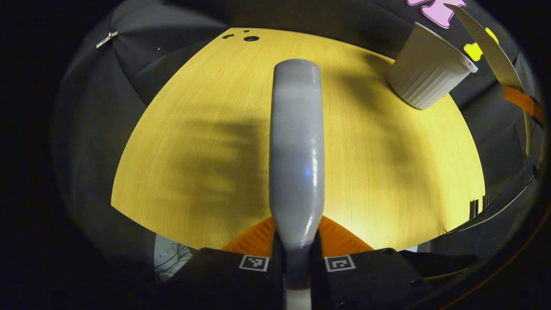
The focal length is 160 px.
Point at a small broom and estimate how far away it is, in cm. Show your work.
Pixel: (297, 148)
Edge pixels: (269, 191), (324, 191)
Size in the image = 324 - 269 = 55 px
True size ≈ 3.8 cm
Distance from the camera = focal length * true size / size in the image = 160 * 3.8 / 55 = 11.1 cm
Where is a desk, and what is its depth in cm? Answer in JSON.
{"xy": [185, 158], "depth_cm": 21.8}
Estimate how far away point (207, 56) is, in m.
0.365
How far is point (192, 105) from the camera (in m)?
0.272
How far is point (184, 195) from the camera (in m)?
0.190
